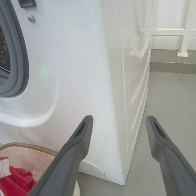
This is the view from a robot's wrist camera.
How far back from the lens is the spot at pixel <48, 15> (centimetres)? 14.6 centimetres
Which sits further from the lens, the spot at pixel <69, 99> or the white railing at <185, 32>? the white railing at <185, 32>
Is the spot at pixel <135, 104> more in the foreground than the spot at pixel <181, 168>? no
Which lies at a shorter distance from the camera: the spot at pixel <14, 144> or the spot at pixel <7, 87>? the spot at pixel <7, 87>
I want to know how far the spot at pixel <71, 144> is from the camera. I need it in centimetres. 7.9 centimetres
